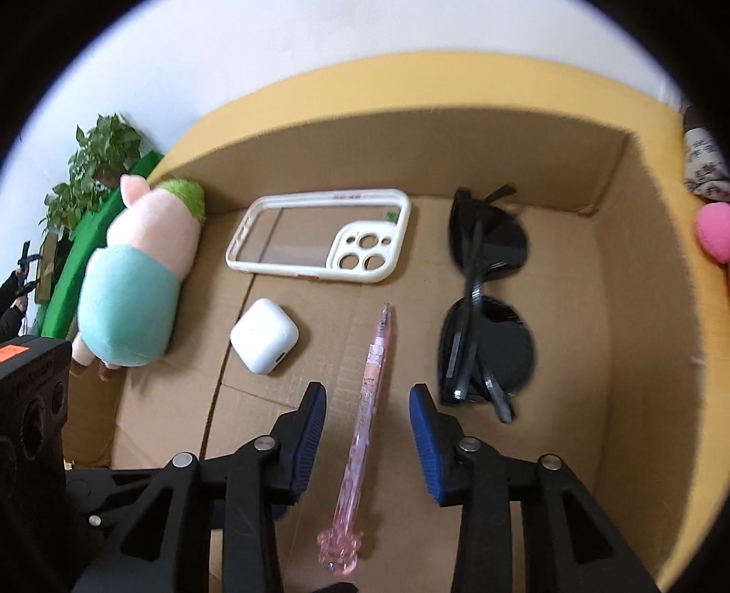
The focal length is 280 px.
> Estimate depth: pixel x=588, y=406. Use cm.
around 11.7 cm
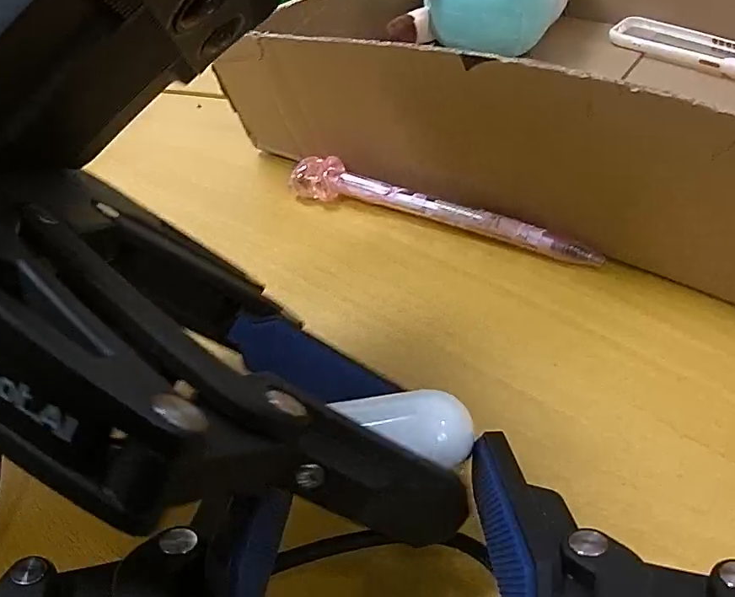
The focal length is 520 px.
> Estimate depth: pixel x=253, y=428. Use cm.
around 7.7 cm
